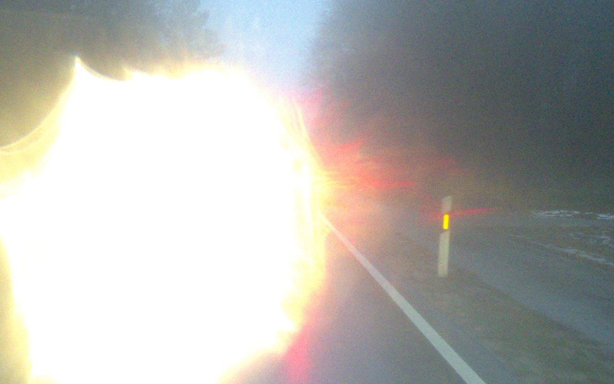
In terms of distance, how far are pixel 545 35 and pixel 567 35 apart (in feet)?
3.76

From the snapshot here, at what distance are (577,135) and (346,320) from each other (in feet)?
106

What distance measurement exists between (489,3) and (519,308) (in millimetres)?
45262

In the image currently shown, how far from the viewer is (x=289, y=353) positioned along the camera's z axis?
22942mm

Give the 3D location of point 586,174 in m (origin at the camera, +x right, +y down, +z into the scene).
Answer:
(10.13, -0.63, 53.74)

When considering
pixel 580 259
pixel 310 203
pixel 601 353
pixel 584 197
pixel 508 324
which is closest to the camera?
pixel 601 353

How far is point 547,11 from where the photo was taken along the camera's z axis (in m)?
53.5

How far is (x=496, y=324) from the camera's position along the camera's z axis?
1409 centimetres

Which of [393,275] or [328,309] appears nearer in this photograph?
[393,275]

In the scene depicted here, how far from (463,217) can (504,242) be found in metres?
0.61

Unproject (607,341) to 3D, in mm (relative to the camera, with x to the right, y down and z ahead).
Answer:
(2637, 1302, 13019)

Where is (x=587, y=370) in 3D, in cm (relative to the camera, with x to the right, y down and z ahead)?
(202, 127, 1065)

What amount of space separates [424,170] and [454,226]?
824mm

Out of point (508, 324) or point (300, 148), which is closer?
point (508, 324)

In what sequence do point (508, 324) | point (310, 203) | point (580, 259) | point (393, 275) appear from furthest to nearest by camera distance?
point (580, 259) → point (310, 203) → point (393, 275) → point (508, 324)

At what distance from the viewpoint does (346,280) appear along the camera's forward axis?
2305 centimetres

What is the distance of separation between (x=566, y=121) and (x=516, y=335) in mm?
42062

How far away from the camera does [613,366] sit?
1130 centimetres

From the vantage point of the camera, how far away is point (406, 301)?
16.1m

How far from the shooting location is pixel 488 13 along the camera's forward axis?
59535 millimetres

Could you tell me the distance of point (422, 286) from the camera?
753 inches

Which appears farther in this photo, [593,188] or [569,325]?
[593,188]

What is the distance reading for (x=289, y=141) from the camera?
23176 millimetres
